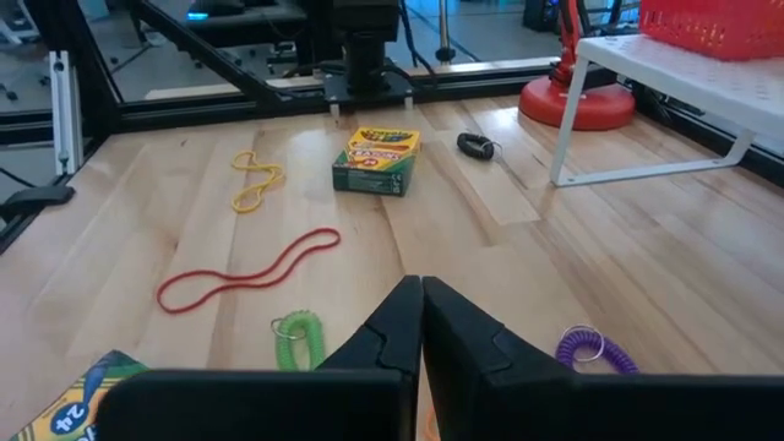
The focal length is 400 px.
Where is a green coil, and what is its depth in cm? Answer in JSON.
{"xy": [300, 324], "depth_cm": 26.7}
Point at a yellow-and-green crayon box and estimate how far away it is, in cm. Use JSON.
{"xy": [115, 369], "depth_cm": 21.6}
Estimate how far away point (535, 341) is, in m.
0.252
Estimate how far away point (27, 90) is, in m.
2.941
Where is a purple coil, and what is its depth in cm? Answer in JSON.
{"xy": [578, 338], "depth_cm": 24.9}
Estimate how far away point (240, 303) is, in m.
0.285
